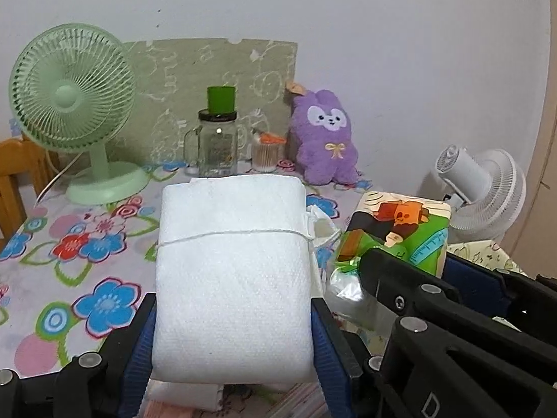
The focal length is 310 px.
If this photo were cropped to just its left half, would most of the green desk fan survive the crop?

yes

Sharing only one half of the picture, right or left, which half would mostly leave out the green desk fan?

right

